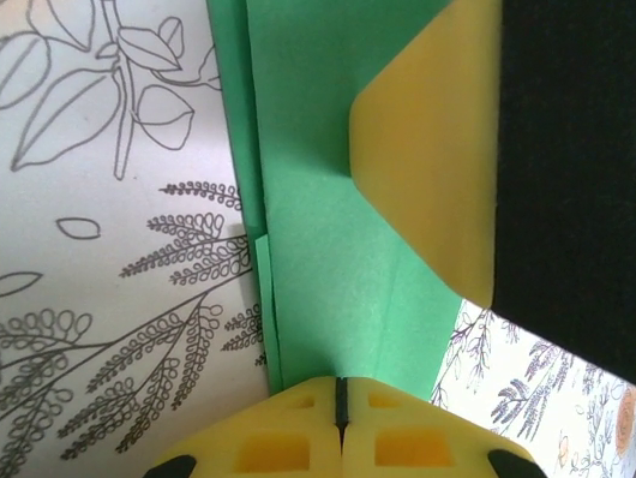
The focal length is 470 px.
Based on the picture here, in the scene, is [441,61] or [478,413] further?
[478,413]

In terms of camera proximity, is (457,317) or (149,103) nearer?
(149,103)

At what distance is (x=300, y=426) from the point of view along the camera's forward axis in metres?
0.071

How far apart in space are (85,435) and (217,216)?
1.46 inches

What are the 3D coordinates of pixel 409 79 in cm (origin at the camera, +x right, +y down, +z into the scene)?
(1.2, -2.1, 6.0)

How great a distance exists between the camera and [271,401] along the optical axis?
3.16 inches

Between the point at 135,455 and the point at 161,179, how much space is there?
0.138 feet

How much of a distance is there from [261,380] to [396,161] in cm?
4.8

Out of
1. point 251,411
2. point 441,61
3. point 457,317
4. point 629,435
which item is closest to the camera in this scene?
point 441,61

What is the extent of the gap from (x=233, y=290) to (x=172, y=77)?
0.036 meters

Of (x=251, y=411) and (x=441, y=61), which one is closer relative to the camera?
(x=441, y=61)

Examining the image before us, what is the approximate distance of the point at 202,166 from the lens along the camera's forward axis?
0.249ft

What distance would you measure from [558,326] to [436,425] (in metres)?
0.030

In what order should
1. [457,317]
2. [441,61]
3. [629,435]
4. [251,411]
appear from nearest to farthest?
1. [441,61]
2. [251,411]
3. [457,317]
4. [629,435]

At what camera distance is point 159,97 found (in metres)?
0.070

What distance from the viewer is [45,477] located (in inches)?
2.50

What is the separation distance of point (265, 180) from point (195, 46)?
0.024m

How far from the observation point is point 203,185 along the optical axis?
0.076 meters

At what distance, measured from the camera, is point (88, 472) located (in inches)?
2.65

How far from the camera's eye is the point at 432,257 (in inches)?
2.34

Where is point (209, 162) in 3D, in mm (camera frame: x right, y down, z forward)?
(-18, -13, 77)

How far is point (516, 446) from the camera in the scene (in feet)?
0.211

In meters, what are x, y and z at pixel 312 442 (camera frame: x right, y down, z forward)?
(-0.001, 0.029, 0.067)
